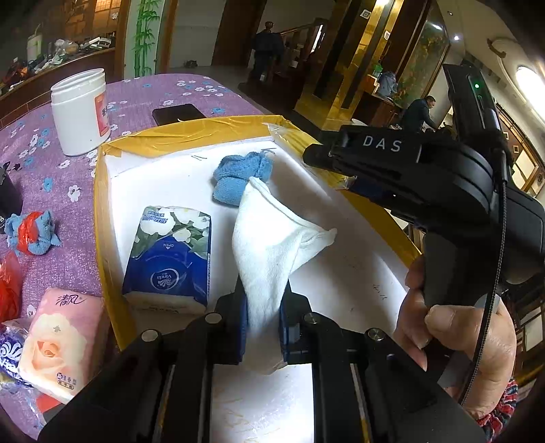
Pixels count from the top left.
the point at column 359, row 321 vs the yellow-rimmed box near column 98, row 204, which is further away point at column 359, row 321
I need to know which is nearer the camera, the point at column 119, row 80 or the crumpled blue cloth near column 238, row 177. crumpled blue cloth near column 238, row 177
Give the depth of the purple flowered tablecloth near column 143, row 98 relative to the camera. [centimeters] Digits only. 33.8
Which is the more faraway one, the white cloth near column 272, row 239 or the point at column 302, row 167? point at column 302, row 167
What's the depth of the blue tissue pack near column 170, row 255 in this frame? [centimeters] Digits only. 12.8
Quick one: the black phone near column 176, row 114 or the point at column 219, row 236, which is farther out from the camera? black phone near column 176, row 114
